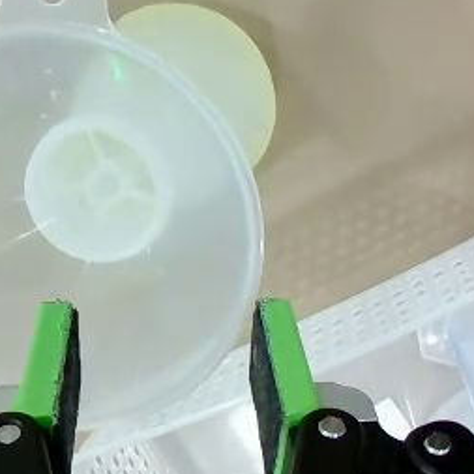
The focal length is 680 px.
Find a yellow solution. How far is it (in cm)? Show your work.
Location: (225, 70)
Opposite edges: (155, 4), (275, 125)
Size in pixels = √((275 - 155)² + (125 - 4)²) = 170 px
Physical size ≈ 8.9 cm
Depth = focal length · physical size / size in pixels = 680 · 8.9 / 170 = 35.6 cm
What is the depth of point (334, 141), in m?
0.352
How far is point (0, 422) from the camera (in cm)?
10.2
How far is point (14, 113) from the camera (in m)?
0.183
